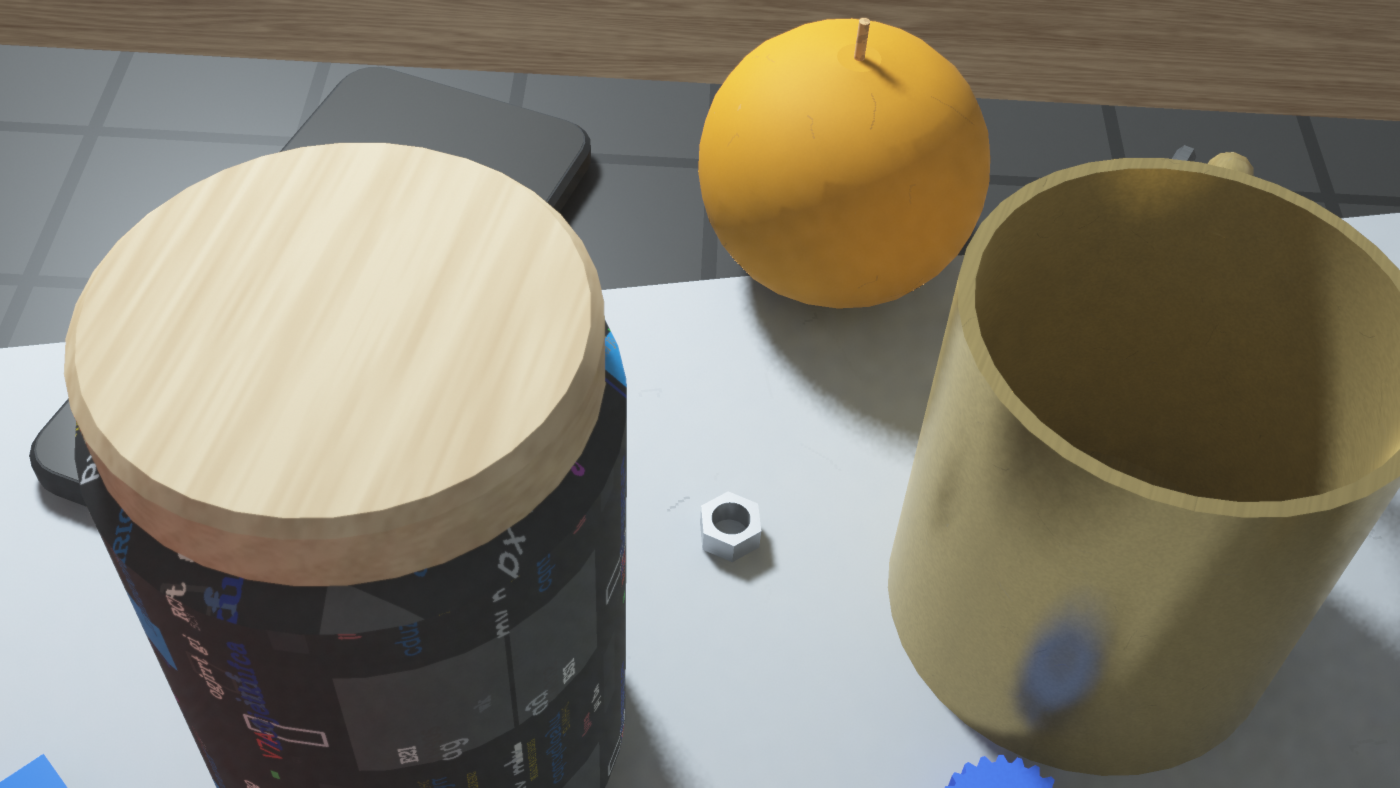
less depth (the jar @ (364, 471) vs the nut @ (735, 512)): The jar
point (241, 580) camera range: 209 mm
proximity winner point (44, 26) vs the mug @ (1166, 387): The mug @ (1166, 387)
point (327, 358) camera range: 214 mm
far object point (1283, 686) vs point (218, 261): Point (1283, 686)
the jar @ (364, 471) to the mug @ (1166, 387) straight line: 201 mm
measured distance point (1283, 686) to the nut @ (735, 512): 123 mm
